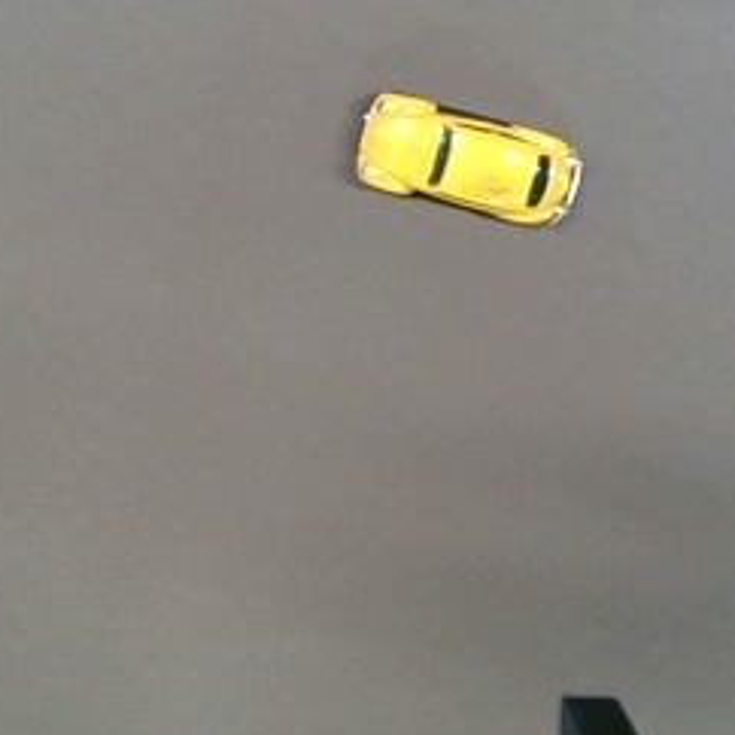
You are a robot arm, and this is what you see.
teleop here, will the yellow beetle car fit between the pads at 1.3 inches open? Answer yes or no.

No.

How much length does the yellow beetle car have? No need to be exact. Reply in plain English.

The object referred to as the yellow beetle car is roughly 4 inches long.

